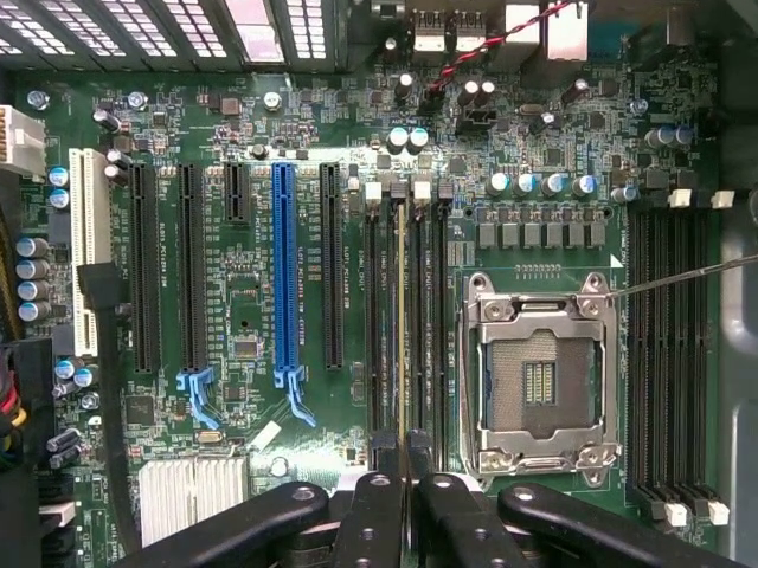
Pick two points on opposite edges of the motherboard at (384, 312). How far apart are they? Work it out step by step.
Physical size ≈ 31.4 cm
Edges: (25, 321), (716, 304)
Size in the image = sqrt((716 - 25)^2 + (321 - 304)^2) = 691 px
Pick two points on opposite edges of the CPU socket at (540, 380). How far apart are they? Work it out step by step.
Physical size ≈ 8.3 cm
Edges: (540, 294), (540, 472)
Size in the image = 472 - 294 = 178 px
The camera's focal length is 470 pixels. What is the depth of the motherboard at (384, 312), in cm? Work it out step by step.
Depth = focal length * physical size / size in the image = 470 * 31.4 / 691 = 21.4 cm
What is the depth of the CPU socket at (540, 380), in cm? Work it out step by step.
Depth = focal length * physical size / size in the image = 470 * 8.3 / 178 = 21.9 cm
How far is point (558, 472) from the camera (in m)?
0.218
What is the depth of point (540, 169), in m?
0.217
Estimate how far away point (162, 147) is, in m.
0.204
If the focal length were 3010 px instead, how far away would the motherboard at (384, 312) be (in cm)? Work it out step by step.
Depth = focal length * physical size / size in the image = 3010 * 31.4 / 691 = 136.8 cm
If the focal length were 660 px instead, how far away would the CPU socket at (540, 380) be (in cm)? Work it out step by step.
Depth = focal length * physical size / size in the image = 660 * 8.3 / 178 = 30.8 cm
